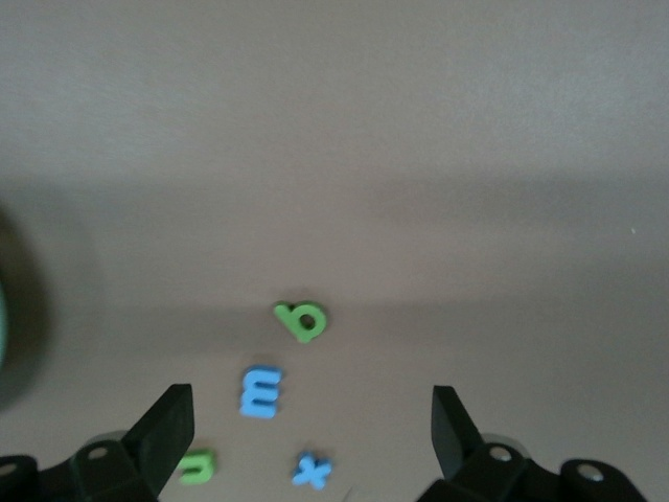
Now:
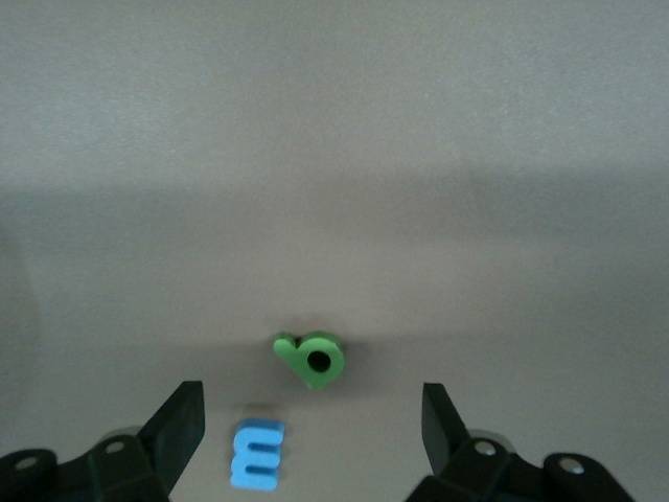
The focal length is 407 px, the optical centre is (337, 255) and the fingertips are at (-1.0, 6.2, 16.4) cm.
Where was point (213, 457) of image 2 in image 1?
[227, 393]
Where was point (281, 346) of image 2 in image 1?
[280, 310]
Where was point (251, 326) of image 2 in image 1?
[256, 294]
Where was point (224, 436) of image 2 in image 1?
[236, 378]
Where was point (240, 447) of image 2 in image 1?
[248, 385]
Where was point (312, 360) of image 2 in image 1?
[302, 321]
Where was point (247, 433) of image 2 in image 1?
[253, 374]
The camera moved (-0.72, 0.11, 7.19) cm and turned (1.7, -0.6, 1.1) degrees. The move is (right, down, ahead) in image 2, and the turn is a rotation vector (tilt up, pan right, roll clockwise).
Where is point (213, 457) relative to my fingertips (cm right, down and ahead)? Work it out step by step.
In image 1: (227, 393)
Lens distortion: small
Corrected for the turn = (227, 393) rotated by (-1.7, 0.6, -1.1) degrees = (233, 408)
Parallax in y = 408 - 457 = -49 px
Pixels from centre = 408 - 255 = 153 px
Depth = (focal length × move down - pixels from centre × move ahead) / parallax = (407 × 0.11 - 153 × 7.19) / (-49) = (44.77 - 1100.07) / (-49) = -1055.3 / (-49) = 21.5 cm
Right of the camera = (x - centre x) × depth / focal length = (213 - 337) × 21.5 / 407 = -6.6 cm
Down from the camera = (y - centre y) × depth / focal length = (457 - 255) × 21.5 / 407 = 10.7 cm
From the fingertips = (right, down, depth) - fingertips = (-6.6, 10.7, 21.5) - (-1.0, 6.2, 16.4) = (-5.6, 4.5, 5.1) cm
If I closed now, would that point be between the fingertips? no
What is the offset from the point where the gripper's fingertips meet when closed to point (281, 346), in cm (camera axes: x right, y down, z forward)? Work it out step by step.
In image 1: (280, 310)
Lens distortion: small
Corrected for the turn = (280, 310) rotated by (-1.7, 0.6, -1.1) degrees = (285, 323)
Parallax in y = 323 - 346 = -23 px
Pixels from centre = 323 - 255 = 68 px
Depth = (focal length × move down - pixels from centre × move ahead) / parallax = (407 × 0.11 - 68 × 7.19) / (-23) = (44.77 - 488.92) / (-23) = -444.15 / (-23) = 19.3 cm
Right of the camera = (x - centre x) × depth / focal length = (281 - 337) × 19.3 / 407 = -2.7 cm
Down from the camera = (y - centre y) × depth / focal length = (346 - 255) × 19.3 / 407 = 4.3 cm
From the fingertips = (right, down, depth) - fingertips = (-2.7, 4.3, 19.3) - (-1.0, 6.2, 16.4) = (-1.7, -1.9, 2.9) cm
If I closed now, would that point be between the fingertips? no
